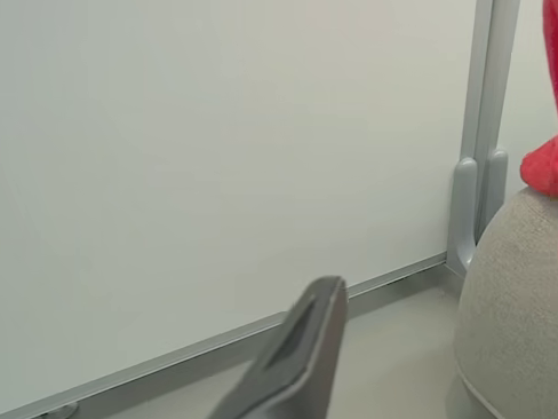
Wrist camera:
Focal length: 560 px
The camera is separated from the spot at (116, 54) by 549 mm.
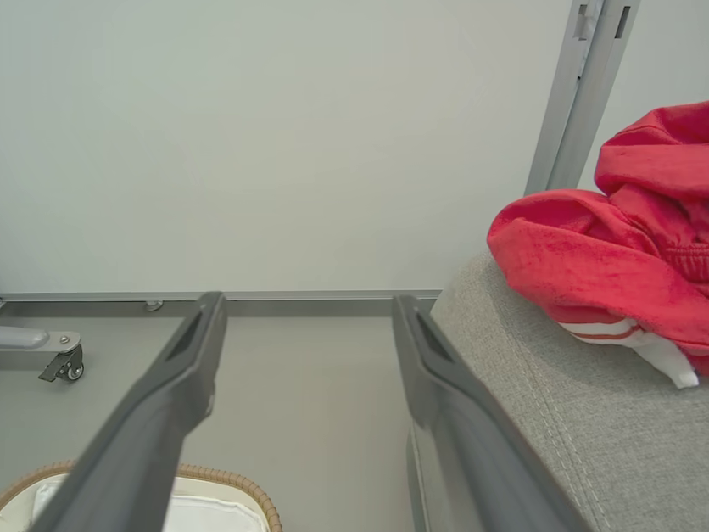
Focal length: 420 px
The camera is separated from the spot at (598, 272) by 249 mm.
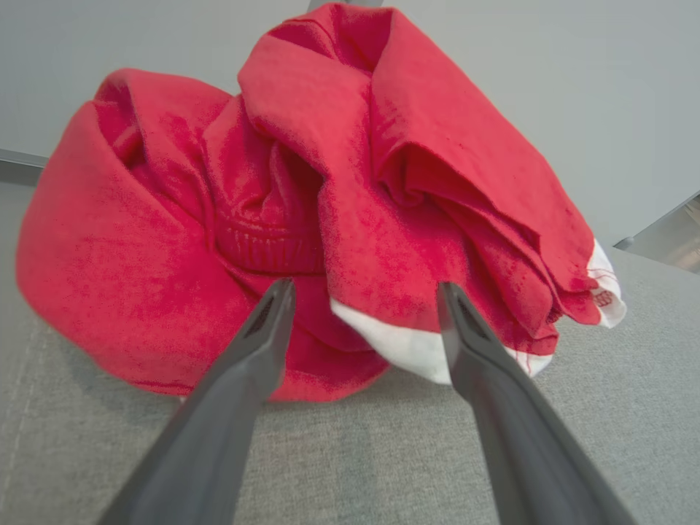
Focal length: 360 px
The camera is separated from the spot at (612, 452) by 193 mm.
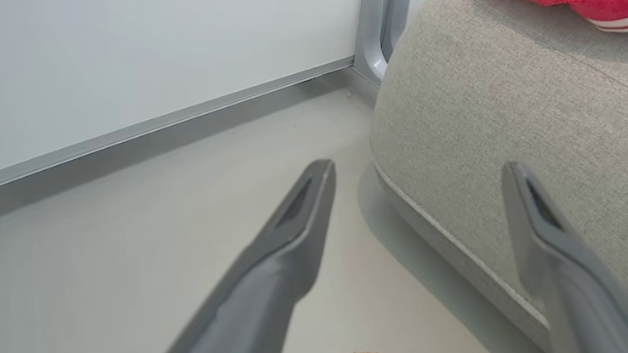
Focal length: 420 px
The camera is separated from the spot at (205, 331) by 67 mm.
